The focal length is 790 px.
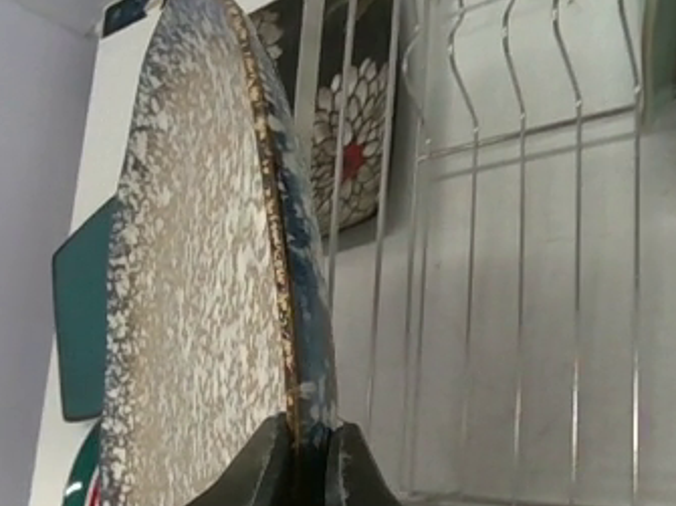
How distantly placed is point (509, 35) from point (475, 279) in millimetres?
148

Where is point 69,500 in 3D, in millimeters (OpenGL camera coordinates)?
(-218, -201, -621)

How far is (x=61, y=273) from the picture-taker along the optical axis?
2.358ft

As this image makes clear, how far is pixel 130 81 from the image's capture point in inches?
30.06

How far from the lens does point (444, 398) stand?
1.456 ft

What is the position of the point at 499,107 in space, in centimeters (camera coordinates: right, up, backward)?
(9.5, 8.4, -47.6)

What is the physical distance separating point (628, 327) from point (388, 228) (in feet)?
0.56

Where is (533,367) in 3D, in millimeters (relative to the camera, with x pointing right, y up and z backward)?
(104, -61, -414)

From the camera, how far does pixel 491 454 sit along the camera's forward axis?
1.360 feet

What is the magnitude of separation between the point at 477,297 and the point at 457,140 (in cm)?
10.2

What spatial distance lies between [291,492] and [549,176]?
1.151ft

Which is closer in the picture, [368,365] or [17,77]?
[368,365]

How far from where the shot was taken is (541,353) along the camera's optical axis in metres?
0.41

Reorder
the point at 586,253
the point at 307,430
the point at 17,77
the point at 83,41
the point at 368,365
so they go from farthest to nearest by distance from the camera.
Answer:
the point at 83,41
the point at 17,77
the point at 368,365
the point at 586,253
the point at 307,430

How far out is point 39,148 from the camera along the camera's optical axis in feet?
2.67

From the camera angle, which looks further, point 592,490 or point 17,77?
point 17,77

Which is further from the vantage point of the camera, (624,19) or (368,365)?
(368,365)

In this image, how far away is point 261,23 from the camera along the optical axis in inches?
24.36

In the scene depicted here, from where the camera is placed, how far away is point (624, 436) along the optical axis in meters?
0.37

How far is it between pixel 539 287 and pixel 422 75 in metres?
0.17

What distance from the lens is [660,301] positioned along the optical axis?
380 mm

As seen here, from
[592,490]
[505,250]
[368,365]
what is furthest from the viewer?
[368,365]

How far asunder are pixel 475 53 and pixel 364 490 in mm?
431
